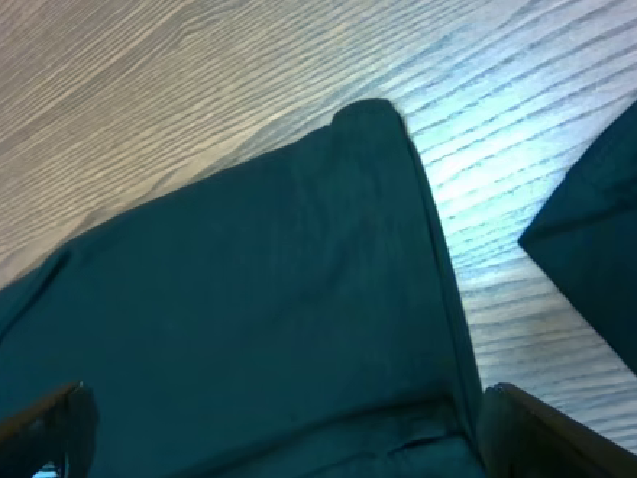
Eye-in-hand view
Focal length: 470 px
Relative to the gripper, how far over to the left or right is the black garment at (636, 238)?
=> Right 6.1 in
What is the depth gap between the gripper fingertips and the black garment at (636, 238), along the approach direction only?
=> Roughly 4.6 in
